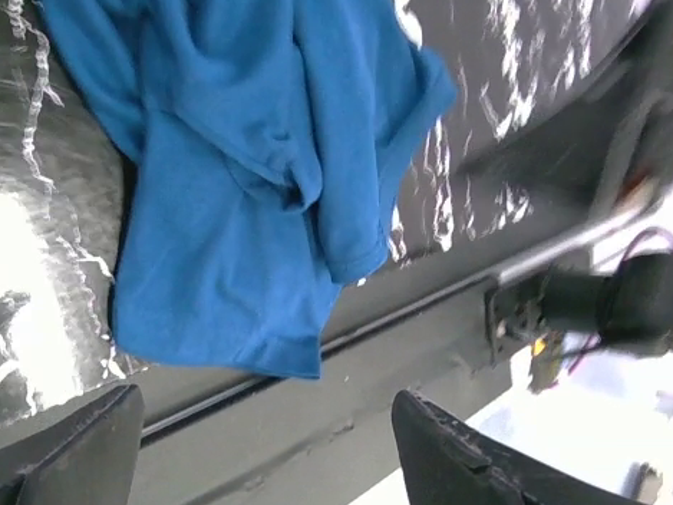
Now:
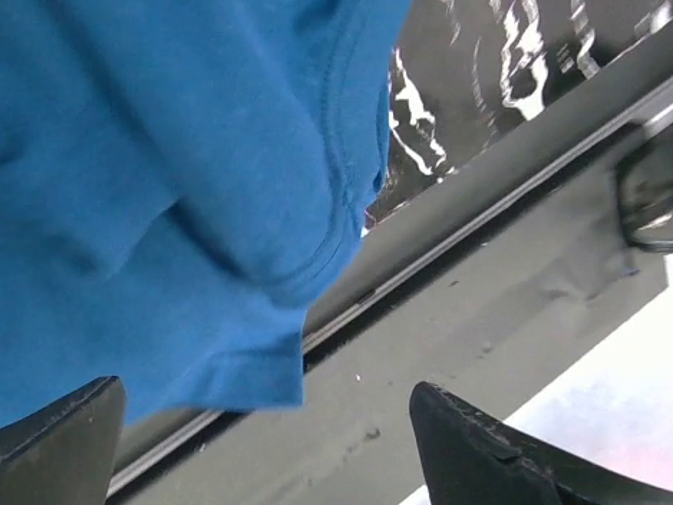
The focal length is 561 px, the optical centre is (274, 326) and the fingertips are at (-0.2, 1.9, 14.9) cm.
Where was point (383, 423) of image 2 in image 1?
[357, 420]
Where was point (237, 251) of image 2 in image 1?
[333, 237]
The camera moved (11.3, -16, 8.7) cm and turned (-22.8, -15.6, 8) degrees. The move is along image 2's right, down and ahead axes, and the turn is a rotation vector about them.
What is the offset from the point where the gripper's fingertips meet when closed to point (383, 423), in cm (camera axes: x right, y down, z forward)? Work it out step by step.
Match in image 1: (357, 420)
Lens distortion: small
With the camera's turn undone = (357, 420) rotated by (22.8, 15.6, -8) degrees = (526, 165)
Shift in y = 165 - 423 = -258 px
Pixels from centre = 165 - 326 = -161 px
Depth = (focal length · move down - pixels from centre · move ahead) / shift = (561 · (-16) - (-161) · 8.7) / (-258) = (-8976 - (-1400.7)) / (-258) = -7575.3 / (-258) = 29.4 cm
Right of the camera = (x - centre x) · depth / focal length = (383 - 274) · 29.4 / 561 = 5.7 cm
Down from the camera = (y - centre y) · depth / focal length = (423 - 326) · 29.4 / 561 = 5.1 cm
From the fingertips = (right, down, depth) - fingertips = (5.7, 5.1, 29.4) - (-0.2, 1.9, 14.9) = (5.9, 3.2, 14.5) cm
Would the fingertips close on that exact spot? no
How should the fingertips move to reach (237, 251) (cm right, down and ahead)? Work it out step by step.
Match in image 1: (333, 237)
Lens distortion: small
With the camera's turn undone = (333, 237) rotated by (22.8, 15.6, -8) degrees = (488, -63)
Shift in y = -63 - 251 = -314 px
Pixels from centre = -63 - 326 = -389 px
Depth = (focal length · move down - pixels from centre · move ahead) / shift = (561 · (-16) - (-389) · 8.7) / (-314) = (-8976 - (-3384.3)) / (-314) = -5591.7 / (-314) = 17.8 cm
Right of the camera = (x - centre x) · depth / focal length = (237 - 274) · 17.8 / 561 = -1.2 cm
Down from the camera = (y - centre y) · depth / focal length = (251 - 326) · 17.8 / 561 = -2.4 cm
From the fingertips = (right, down, depth) - fingertips = (-1.2, -2.4, 17.8) - (-0.2, 1.9, 14.9) = (-1.0, -4.3, 2.9) cm
Would the fingertips close on that exact spot? no
